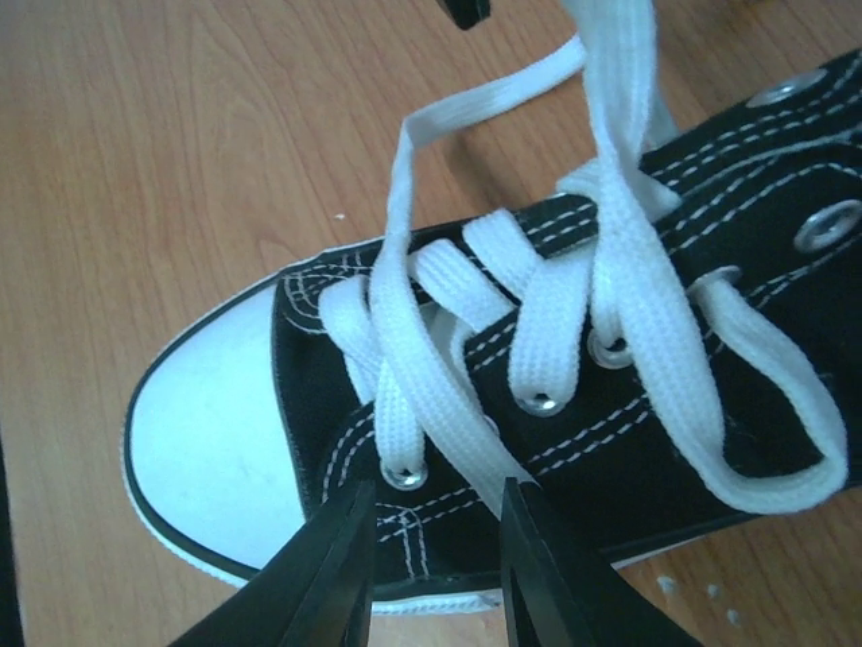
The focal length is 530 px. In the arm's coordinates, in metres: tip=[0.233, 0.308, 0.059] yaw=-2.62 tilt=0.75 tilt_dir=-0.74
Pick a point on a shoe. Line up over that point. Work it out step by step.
Shoe: pixel (433, 363)
Spot straight below the gripper: (450, 505)
Gap right in the picture ≈ 0.002 m
Gap up in the picture ≈ 0.025 m
Picture right, in the arm's axes = (cos(yaw), sin(yaw)) = (cos(-2.62), sin(-2.62)) = (-0.867, -0.498)
Picture up, in the arm's axes = (-sin(yaw), cos(yaw)) = (0.498, -0.867)
Move = gap right × picture right + gap up × picture up = 0.002 × (-0.867, -0.498) + 0.025 × (0.498, -0.867) = (0.011, -0.023) m
Target = tip + move = (0.233, 0.308) + (0.011, -0.023) = (0.244, 0.285) m
Length of the move = √(0.011² + (-0.023)²) = 0.025 m
Lined up already (within 0.02 m)? 0.025 ≥ 0.02, so no
